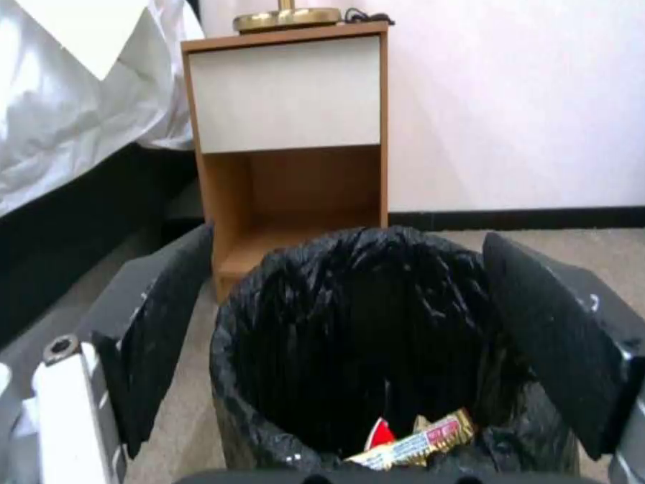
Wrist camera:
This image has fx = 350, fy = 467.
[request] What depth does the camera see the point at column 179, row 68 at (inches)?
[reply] 28.9 in.
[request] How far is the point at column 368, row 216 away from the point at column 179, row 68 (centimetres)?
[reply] 54.2 cm.
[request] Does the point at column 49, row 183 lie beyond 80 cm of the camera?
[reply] No.
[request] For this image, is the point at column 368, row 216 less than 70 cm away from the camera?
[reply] No.
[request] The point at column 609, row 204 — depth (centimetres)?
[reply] 100.3 cm.
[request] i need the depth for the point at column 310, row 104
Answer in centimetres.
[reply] 68.2 cm.
